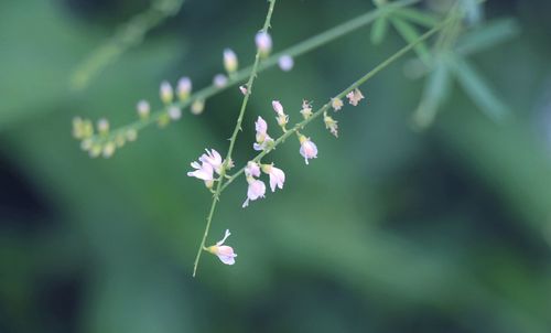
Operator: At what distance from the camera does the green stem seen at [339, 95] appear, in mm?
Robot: 350
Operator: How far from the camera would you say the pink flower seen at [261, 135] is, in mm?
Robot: 345
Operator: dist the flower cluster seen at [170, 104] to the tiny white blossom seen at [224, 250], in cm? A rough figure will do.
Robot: 7
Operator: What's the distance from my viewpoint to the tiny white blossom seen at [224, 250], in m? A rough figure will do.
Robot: 0.34
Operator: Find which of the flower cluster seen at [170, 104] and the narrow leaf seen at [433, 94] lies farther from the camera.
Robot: narrow leaf
